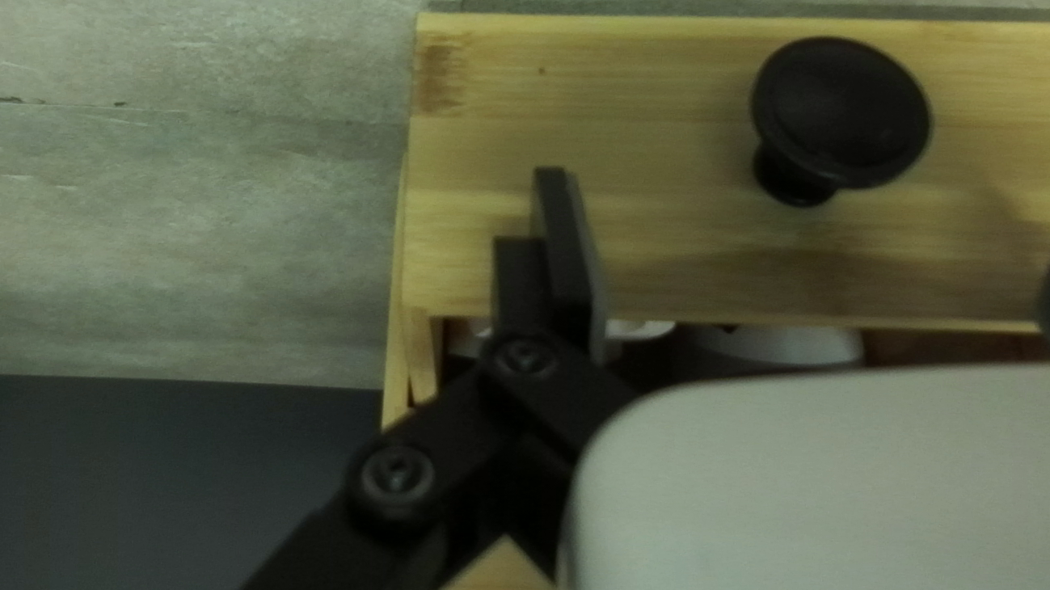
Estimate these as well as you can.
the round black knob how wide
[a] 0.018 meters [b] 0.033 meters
b

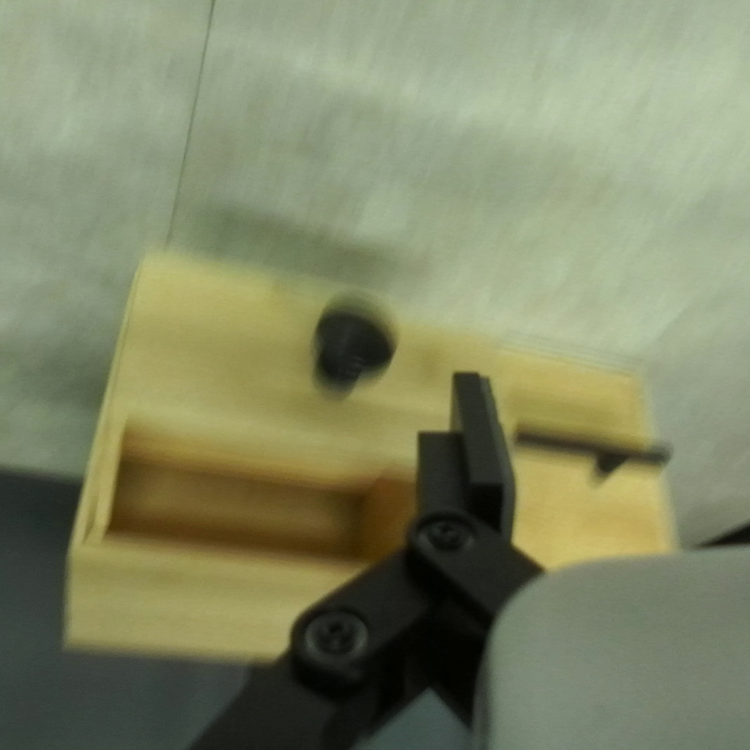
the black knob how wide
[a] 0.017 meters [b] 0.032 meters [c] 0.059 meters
b

